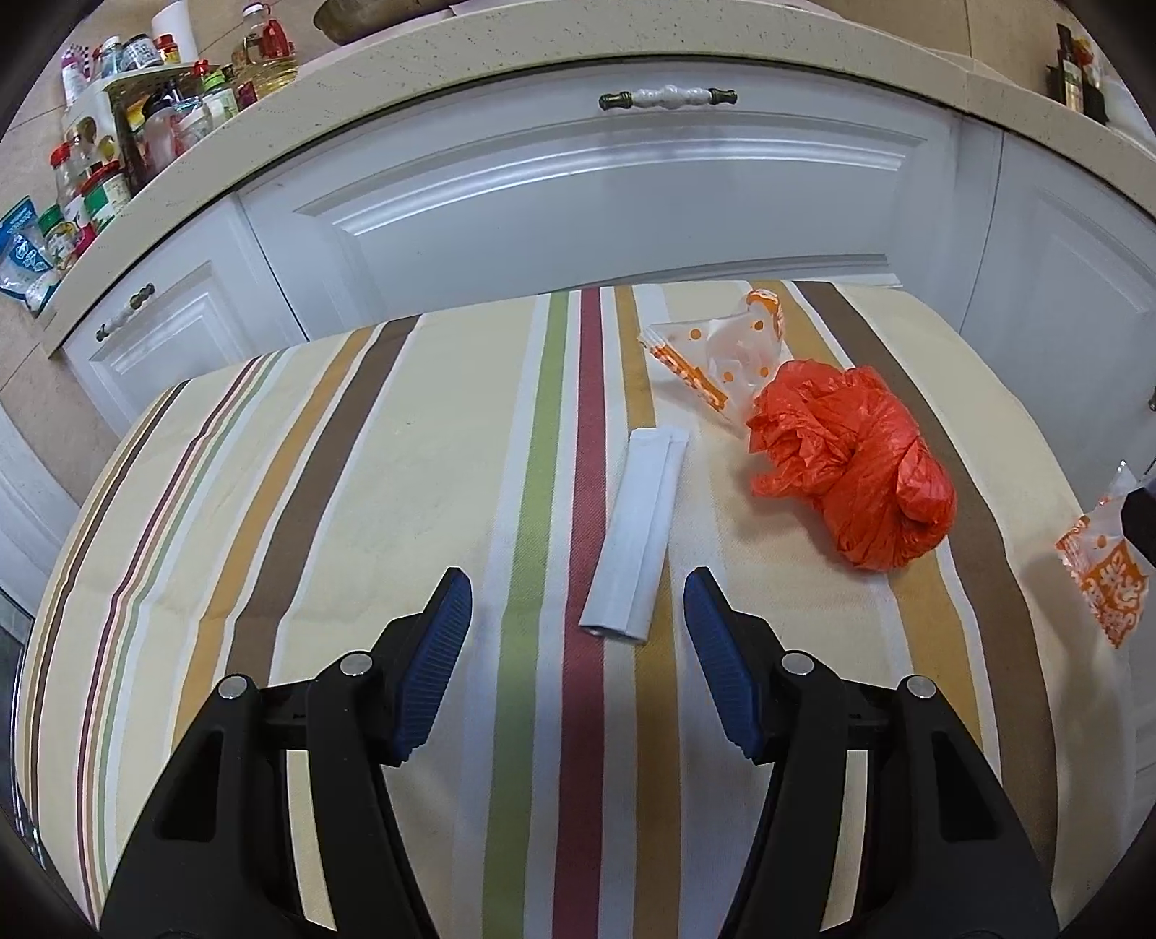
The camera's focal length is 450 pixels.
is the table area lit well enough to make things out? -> yes, evenly lit and clear
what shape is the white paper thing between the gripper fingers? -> It's a long, narrow, flat rectangle.
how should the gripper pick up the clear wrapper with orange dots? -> Pinch it lightly by a crimped end, since it's thin film and slips easily.
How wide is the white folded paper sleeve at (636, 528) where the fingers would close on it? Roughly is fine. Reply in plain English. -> Something like 2 cm.
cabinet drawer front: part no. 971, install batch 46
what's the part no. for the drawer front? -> 971
